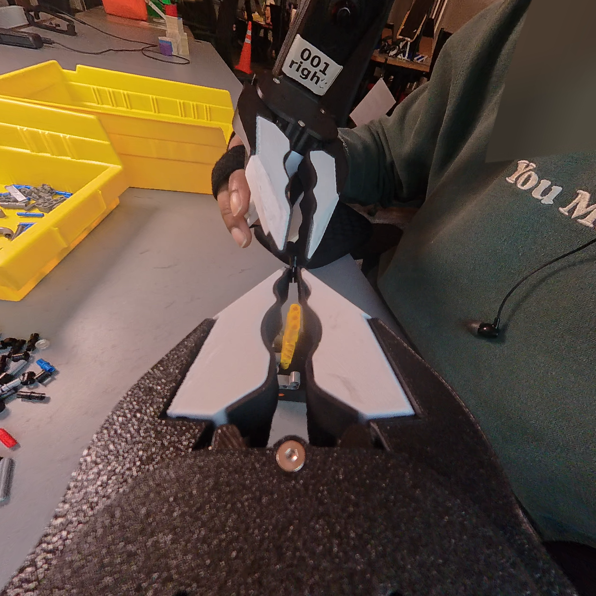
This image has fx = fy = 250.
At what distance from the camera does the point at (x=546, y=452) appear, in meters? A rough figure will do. The point at (x=546, y=452) sits about 0.17 m away.
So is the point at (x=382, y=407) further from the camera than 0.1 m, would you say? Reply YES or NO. NO
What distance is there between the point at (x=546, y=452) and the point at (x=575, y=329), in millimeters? Just about 83 mm.
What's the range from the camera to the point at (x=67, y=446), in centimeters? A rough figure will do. The point at (x=67, y=446) sits about 17 cm away.
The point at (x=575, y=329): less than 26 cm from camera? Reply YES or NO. YES
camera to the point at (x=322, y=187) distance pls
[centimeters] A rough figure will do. The depth is 18 cm.
